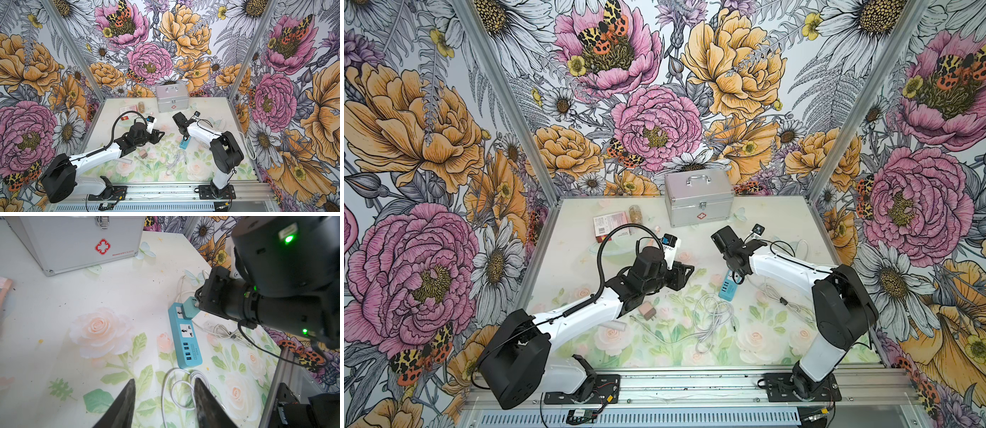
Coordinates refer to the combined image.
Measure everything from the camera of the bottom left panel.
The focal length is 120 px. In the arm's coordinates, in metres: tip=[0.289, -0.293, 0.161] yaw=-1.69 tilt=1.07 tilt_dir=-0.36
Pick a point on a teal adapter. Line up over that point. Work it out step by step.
Teal adapter: pixel (189, 306)
Where the gripper would land: (132, 392)
Offset right in the picture ≈ 0.104 m
Offset up in the picture ≈ 0.172 m
Picture right, in the arm's axes = (cos(yaw), sin(yaw)) = (cos(-1.69), sin(-1.69)) = (-0.119, -0.993)
Picture up, in the arm's axes = (-sin(yaw), cos(yaw)) = (0.993, -0.119)
Move = offset right · picture right + offset up · picture up = 0.104 · (-0.119, -0.993) + 0.172 · (0.993, -0.119) = (0.158, -0.124) m
New position = tip + move = (0.289, -0.293) + (0.158, -0.124) = (0.447, -0.417) m
Length of the move = √(0.158² + (-0.124)²) = 0.201 m
Lined up to begin with (within 0.02 m)? 0.201 ≥ 0.02, so no
